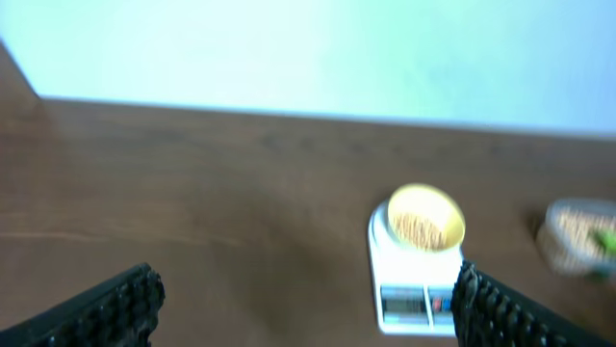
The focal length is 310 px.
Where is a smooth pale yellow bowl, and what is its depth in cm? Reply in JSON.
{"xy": [418, 199], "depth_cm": 51.9}
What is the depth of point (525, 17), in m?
0.577
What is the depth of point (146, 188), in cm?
55.5
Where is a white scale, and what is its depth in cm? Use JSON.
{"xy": [414, 274], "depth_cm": 47.4}
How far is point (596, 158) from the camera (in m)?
0.735
